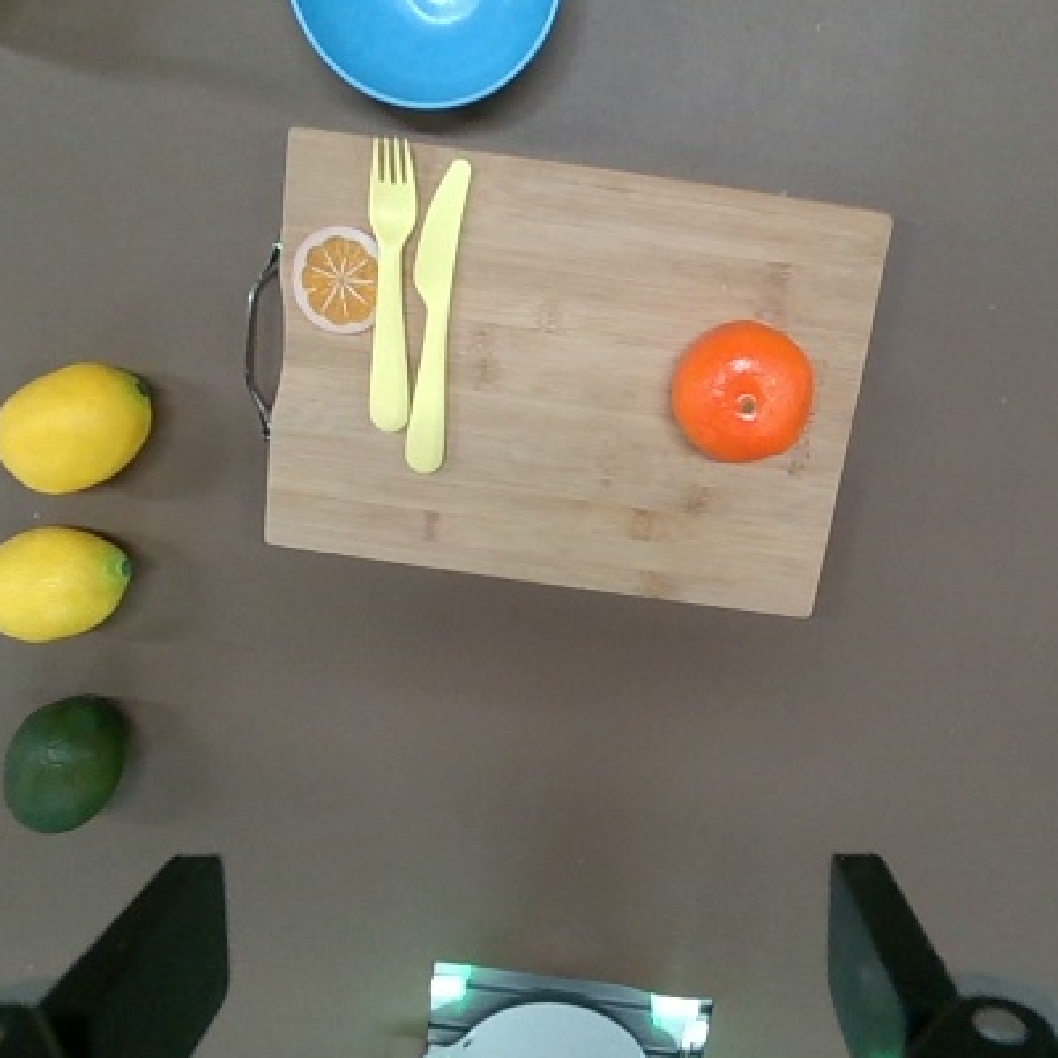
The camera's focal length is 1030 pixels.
How much is the width of the orange near (741, 374) in m? No need to be exact. Tell me briefly. I'd say 0.07 m.
How far does the bamboo cutting board near (572, 480) lie from the point of view of this shot in m? No need to be exact. Tell me briefly. Approximately 0.59 m.
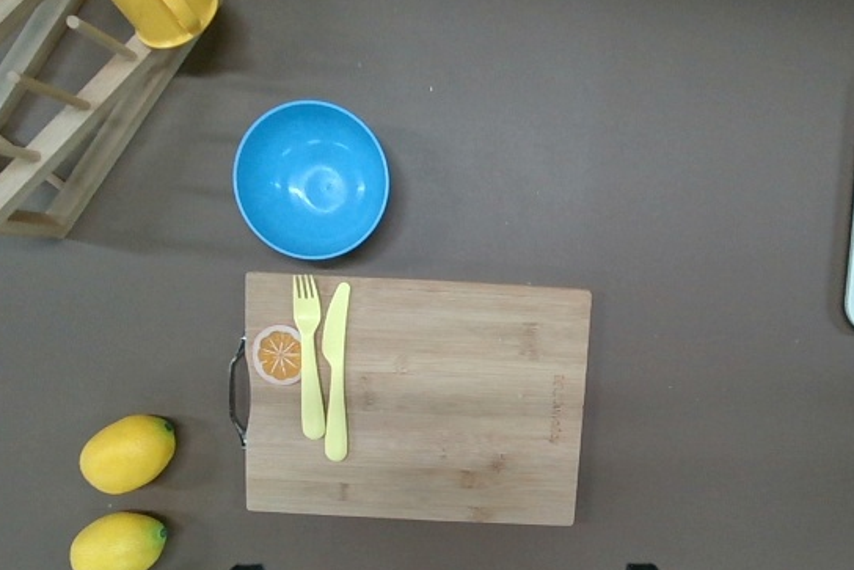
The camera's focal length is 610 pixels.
How far does the orange near (277, 355) lie from the point of view of this shot in m? No need to be exact. Tell me briefly. Approximately 0.58 m.
